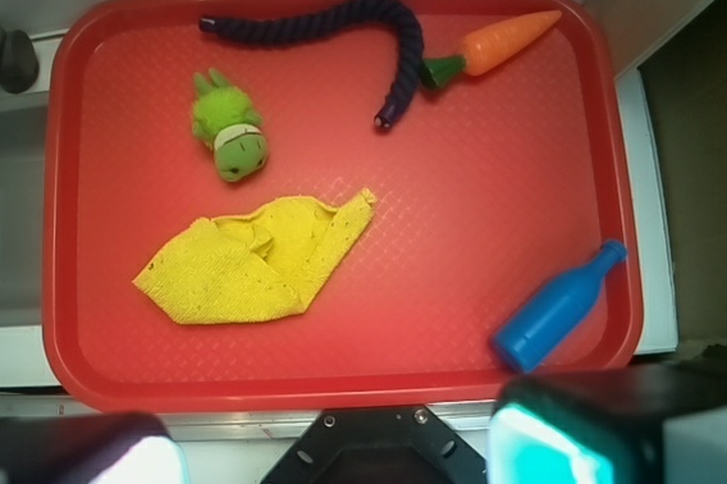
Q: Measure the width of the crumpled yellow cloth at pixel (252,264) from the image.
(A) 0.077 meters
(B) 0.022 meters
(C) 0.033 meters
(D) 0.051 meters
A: A
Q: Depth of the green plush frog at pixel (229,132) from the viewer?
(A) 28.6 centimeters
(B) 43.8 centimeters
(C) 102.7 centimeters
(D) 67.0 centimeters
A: A
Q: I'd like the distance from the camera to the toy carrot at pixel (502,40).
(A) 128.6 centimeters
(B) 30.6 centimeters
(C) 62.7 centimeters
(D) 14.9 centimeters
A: B
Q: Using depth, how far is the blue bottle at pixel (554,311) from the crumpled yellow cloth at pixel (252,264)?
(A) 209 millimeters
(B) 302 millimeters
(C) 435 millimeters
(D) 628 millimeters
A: A
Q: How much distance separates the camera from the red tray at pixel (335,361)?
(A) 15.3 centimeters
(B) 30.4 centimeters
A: B
